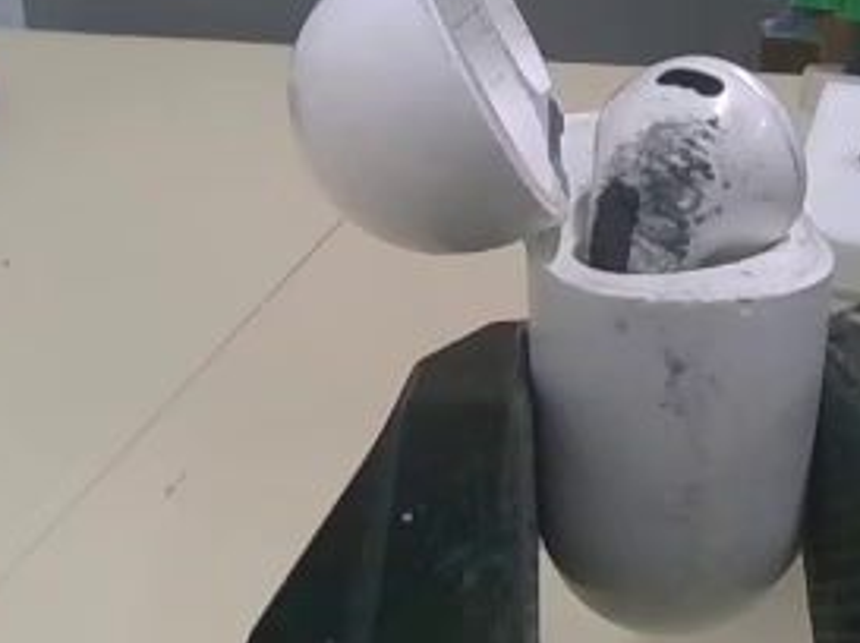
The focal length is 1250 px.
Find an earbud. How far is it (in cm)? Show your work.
Pixel: (700, 174)
Opposite edges: (596, 165), (804, 165)
Span in pixels = 804 - 596 = 208 px
Real span ~ 1.4 cm
Depth = focal length * real span / span in pixels = 1250 * 1.4 / 208 = 8.4 cm
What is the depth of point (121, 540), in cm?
29.9
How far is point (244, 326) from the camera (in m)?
0.40
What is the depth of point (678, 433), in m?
0.08
